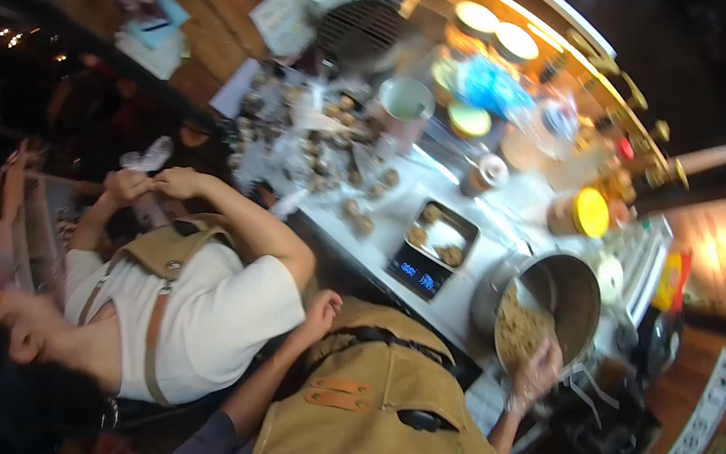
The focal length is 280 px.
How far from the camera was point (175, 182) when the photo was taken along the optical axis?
1.222 ft

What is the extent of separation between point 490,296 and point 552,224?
26.9 cm

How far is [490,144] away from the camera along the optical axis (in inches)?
21.85

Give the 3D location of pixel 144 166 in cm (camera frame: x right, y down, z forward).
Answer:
(-37.0, -11.1, 37.0)

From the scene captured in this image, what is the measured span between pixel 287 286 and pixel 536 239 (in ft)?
1.89

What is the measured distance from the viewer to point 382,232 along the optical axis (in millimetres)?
617

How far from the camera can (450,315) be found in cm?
59.7

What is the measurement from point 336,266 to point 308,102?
1.291ft

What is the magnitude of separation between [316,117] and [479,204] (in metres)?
0.40

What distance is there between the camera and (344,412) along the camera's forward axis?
0.23 metres

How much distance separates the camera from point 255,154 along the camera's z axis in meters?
0.62

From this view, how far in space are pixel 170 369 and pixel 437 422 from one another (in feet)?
0.99

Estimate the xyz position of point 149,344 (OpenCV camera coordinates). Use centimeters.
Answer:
(-25.5, 13.8, 24.7)

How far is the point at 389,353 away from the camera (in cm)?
36.1

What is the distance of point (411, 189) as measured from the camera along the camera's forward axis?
546 millimetres

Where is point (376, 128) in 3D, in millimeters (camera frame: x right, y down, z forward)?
(30, -207, 571)

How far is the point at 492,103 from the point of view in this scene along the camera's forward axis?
48.7 cm

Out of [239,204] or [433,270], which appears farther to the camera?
[433,270]

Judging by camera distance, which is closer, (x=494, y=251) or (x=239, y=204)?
(x=239, y=204)

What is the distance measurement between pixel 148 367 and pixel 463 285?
1.994 ft
